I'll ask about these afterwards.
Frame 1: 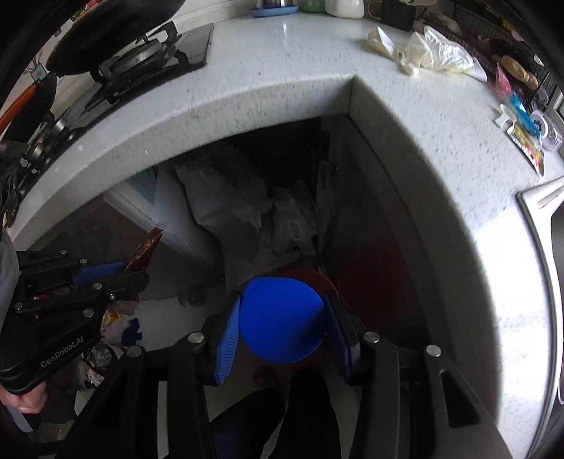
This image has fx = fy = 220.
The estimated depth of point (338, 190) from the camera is 32.5 centimetres.
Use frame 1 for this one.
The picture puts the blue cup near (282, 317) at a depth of 9.7 centimetres.
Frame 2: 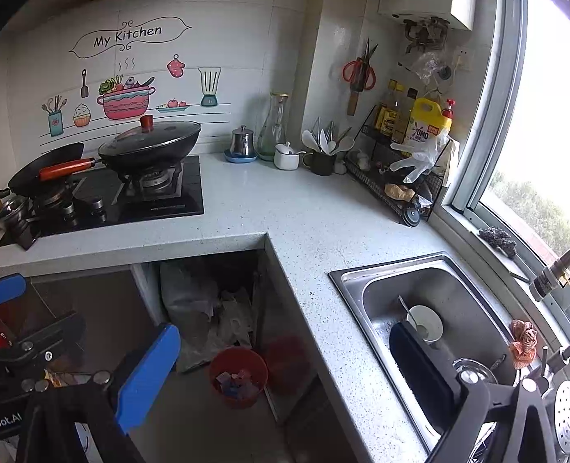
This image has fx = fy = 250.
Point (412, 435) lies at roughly 22.7 centimetres from the camera.
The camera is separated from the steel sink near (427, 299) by 61.6 centimetres.
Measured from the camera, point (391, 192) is 69.5 centimetres away.
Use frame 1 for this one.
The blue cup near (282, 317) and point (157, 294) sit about 86.5 centimetres from each other.
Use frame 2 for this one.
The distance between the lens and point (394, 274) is 52.4 centimetres.
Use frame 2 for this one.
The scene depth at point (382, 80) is 78.3 centimetres.
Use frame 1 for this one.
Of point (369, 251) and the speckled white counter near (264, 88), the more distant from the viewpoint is point (369, 251).
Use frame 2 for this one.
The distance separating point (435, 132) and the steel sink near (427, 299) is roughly 49.5 centimetres.
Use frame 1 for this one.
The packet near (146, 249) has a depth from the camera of 13.5 centimetres.
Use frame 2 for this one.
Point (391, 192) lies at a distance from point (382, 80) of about 47.7 centimetres.
